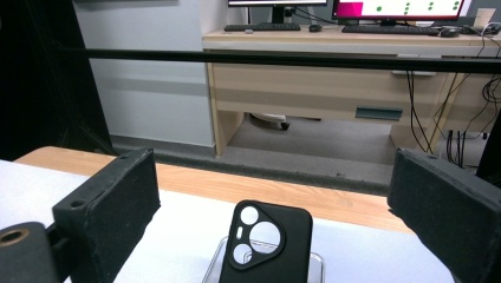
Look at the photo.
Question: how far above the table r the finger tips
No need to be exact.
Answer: 23 cm

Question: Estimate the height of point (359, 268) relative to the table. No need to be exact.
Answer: 0 cm

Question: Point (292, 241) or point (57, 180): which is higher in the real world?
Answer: point (292, 241)

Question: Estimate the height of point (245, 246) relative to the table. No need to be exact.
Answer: 9 cm

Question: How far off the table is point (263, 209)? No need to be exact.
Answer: 10 cm

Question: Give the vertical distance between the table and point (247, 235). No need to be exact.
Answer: 9 cm

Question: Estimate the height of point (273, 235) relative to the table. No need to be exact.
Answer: 9 cm

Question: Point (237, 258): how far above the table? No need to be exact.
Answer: 8 cm

